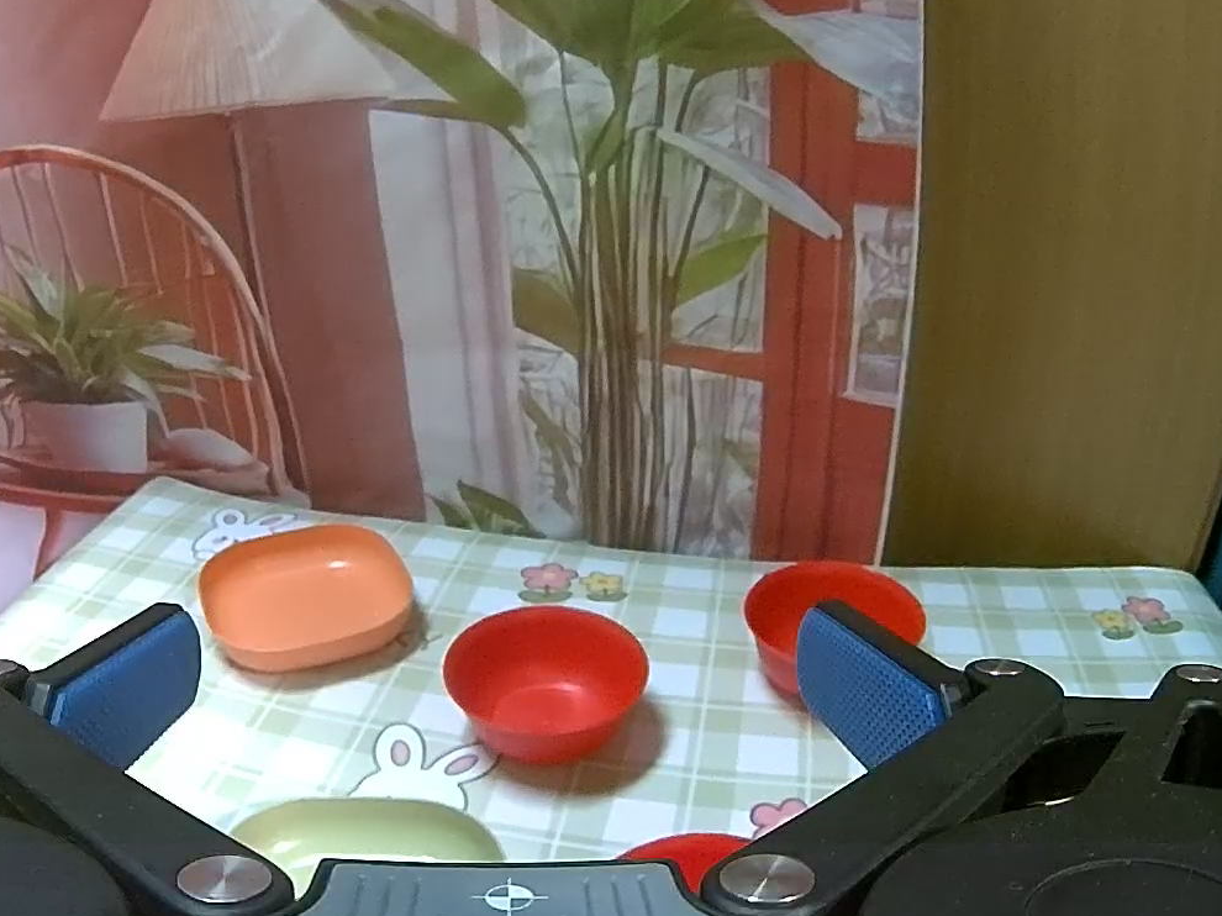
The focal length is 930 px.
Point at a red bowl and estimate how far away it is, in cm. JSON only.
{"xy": [551, 680], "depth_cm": 55.6}
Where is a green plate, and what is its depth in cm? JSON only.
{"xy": [296, 836], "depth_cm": 42.8}
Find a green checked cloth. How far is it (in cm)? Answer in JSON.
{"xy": [709, 758], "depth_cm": 49.7}
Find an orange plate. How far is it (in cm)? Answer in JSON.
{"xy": [310, 596], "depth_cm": 65.6}
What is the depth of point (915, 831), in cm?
6.0
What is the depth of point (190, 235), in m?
0.710
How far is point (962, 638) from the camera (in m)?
0.574
